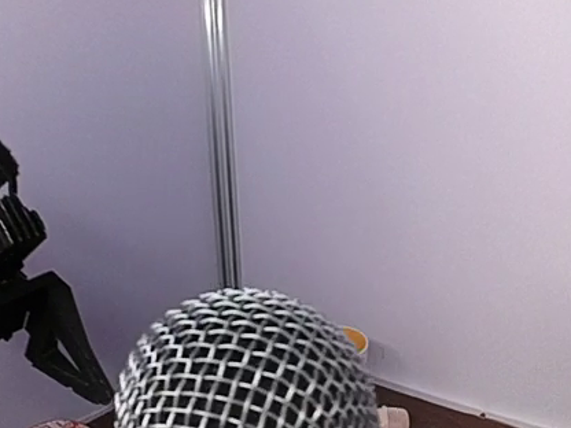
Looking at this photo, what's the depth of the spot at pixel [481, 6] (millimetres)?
504 millimetres
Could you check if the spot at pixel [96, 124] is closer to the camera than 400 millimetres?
No
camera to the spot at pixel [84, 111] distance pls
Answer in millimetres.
596 millimetres
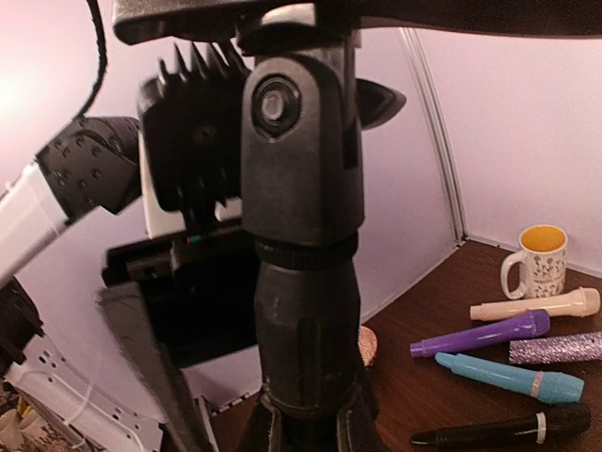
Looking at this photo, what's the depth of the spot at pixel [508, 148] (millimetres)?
545 millimetres
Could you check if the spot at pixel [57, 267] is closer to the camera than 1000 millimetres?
Yes
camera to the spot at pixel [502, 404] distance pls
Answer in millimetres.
332 millimetres
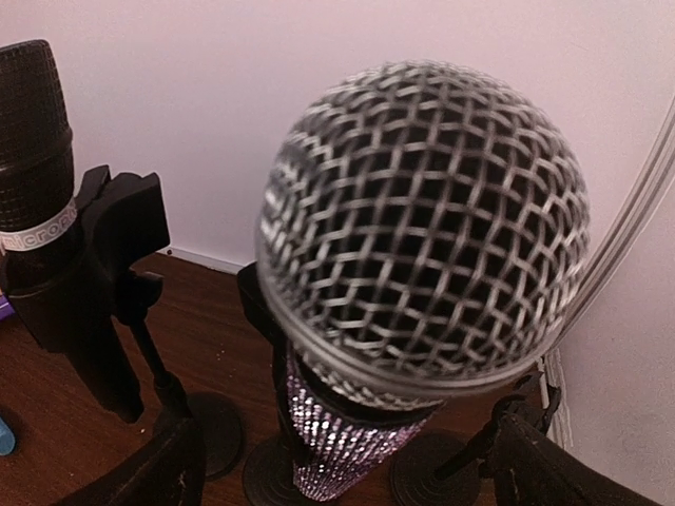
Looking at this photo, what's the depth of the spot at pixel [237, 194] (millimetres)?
508 millimetres
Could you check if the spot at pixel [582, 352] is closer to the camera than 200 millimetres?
No
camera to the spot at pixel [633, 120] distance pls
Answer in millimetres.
317 millimetres
